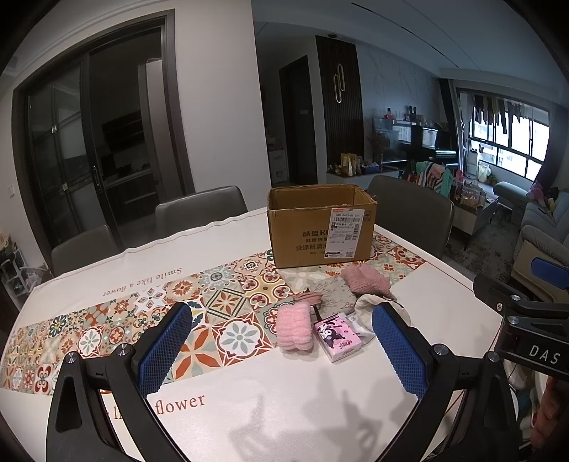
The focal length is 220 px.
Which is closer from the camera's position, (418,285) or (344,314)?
(344,314)

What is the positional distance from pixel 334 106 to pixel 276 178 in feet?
5.67

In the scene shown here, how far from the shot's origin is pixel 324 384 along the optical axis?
0.26 meters

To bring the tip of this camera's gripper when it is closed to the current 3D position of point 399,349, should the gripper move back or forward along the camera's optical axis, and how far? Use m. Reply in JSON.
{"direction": "back", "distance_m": 0.056}

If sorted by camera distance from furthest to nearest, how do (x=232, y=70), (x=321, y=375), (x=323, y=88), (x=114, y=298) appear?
(x=323, y=88), (x=232, y=70), (x=114, y=298), (x=321, y=375)

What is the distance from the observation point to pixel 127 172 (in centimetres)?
276.2

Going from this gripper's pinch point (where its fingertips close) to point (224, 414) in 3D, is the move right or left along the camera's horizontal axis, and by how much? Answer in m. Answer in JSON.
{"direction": "left", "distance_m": 0.079}

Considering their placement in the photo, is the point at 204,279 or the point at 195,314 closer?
the point at 195,314

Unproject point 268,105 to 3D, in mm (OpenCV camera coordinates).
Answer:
(-249, -2539, 3482)

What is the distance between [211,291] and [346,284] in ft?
0.94

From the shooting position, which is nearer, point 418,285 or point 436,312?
point 436,312

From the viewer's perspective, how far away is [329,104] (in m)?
2.28

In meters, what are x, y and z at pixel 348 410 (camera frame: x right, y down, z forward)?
(0.089, 0.225, 0.217)

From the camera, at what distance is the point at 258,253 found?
575 millimetres

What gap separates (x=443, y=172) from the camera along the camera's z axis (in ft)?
3.58

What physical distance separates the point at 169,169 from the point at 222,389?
1563mm

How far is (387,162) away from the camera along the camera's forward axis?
2.89m

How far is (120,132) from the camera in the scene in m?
2.37

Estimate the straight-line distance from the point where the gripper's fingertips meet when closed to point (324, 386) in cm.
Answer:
22.0

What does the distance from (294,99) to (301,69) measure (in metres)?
0.53

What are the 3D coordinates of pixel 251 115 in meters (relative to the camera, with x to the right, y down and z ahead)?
(-0.216, -0.904, 1.370)

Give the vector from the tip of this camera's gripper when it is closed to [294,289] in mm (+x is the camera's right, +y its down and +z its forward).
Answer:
(25, 64, 311)

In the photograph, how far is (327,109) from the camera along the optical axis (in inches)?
90.84

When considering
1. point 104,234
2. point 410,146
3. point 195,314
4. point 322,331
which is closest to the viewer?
point 322,331

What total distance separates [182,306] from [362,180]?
2716mm

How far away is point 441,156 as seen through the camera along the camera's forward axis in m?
2.85

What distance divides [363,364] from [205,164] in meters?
1.49
